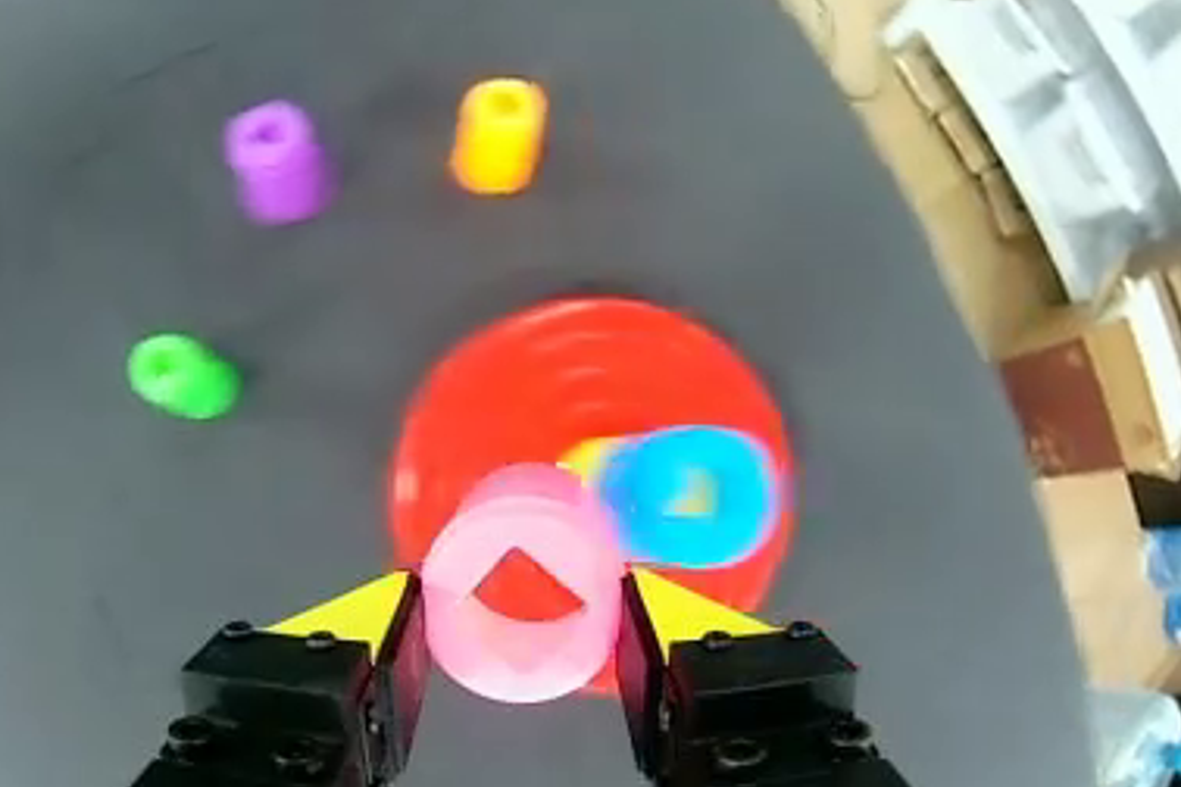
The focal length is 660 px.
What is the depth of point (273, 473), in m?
0.265
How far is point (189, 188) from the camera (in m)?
0.285
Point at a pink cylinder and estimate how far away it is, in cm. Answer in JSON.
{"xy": [520, 663], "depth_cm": 11.3}
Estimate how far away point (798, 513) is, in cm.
29.4
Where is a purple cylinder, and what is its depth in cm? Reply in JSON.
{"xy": [276, 160], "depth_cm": 24.3}
